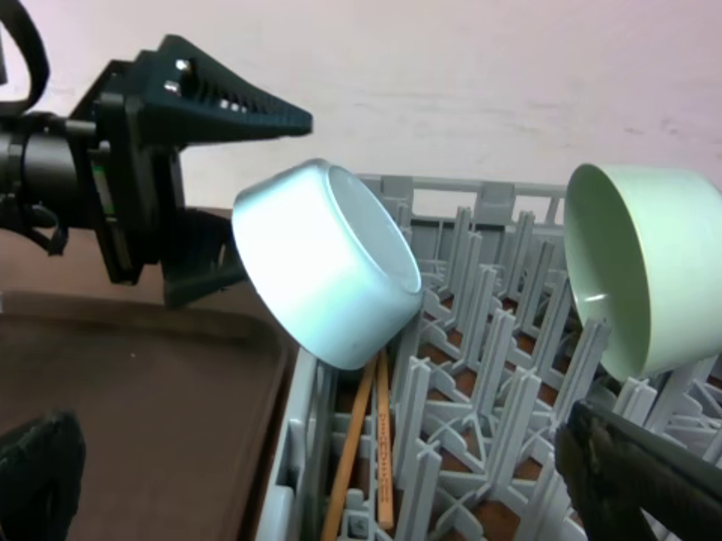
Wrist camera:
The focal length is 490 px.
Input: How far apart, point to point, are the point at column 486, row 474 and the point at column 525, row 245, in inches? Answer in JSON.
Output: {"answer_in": 9.2}
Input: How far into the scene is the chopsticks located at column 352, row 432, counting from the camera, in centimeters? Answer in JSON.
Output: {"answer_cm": 29.8}
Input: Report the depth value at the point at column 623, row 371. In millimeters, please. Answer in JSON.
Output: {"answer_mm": 272}
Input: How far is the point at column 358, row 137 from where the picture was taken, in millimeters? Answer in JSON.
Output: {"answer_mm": 568}
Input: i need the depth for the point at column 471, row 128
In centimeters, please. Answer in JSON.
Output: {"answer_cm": 55.8}
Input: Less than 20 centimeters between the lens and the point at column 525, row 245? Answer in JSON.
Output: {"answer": false}
